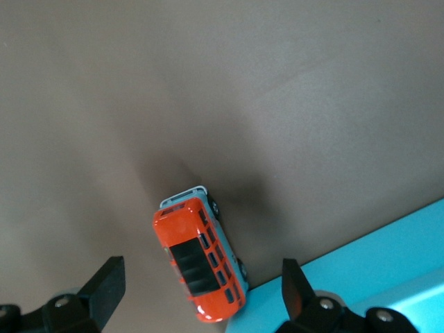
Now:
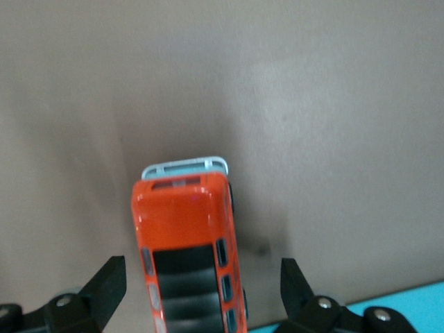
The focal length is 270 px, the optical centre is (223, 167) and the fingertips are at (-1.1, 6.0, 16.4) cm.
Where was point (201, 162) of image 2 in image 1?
[190, 191]
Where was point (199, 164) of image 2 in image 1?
[190, 192]
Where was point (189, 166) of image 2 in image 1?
[184, 194]
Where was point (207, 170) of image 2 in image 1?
[193, 195]
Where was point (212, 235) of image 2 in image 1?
[197, 233]
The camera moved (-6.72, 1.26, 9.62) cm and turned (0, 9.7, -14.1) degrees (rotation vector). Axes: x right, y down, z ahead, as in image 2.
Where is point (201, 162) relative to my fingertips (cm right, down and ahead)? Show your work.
Match in image 1: (190, 191)
Lens distortion: small
Corrected for the turn = (190, 191) rotated by (0, -9.7, 14.1) degrees = (137, 177)
Shift in x = 137 - 201 = -64 px
Pixels from centre = 137 - 223 = -86 px
Depth = (focal length · move right - pixels from centre · move ahead) / shift = (270 · (-6.72) - (-86) · 9.62) / (-64) = (-1814.4 - (-827.32)) / (-64) = -987.08 / (-64) = 15.4 cm
Right of the camera = (x - centre x) · depth / focal length = (201 - 223) · 15.4 / 270 = -1.3 cm
Down from the camera = (y - centre y) · depth / focal length = (162 - 167) · 15.4 / 270 = -0.3 cm
Offset = (right, down, depth) - fingertips = (-1.3, -0.3, 15.4) - (-1.1, 6.0, 16.4) = (-0.2, -6.3, -1.0) cm
Between the fingers? no
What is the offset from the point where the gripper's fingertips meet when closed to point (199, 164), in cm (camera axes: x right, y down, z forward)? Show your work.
Match in image 1: (190, 192)
Lens distortion: small
Corrected for the turn = (190, 192) rotated by (0, -9.7, 14.1) degrees = (137, 178)
Shift in x = 137 - 199 = -62 px
Pixels from centre = 137 - 223 = -86 px
Depth = (focal length · move right - pixels from centre · move ahead) / shift = (270 · (-6.72) - (-86) · 9.62) / (-62) = (-1814.4 - (-827.32)) / (-62) = -987.08 / (-62) = 15.9 cm
Right of the camera = (x - centre x) · depth / focal length = (199 - 223) · 15.9 / 270 = -1.4 cm
Down from the camera = (y - centre y) · depth / focal length = (164 - 167) · 15.9 / 270 = -0.2 cm
Offset = (right, down, depth) - fingertips = (-1.4, -0.2, 15.9) - (-1.1, 6.0, 16.4) = (-0.3, -6.2, -0.5) cm
Between the fingers? no
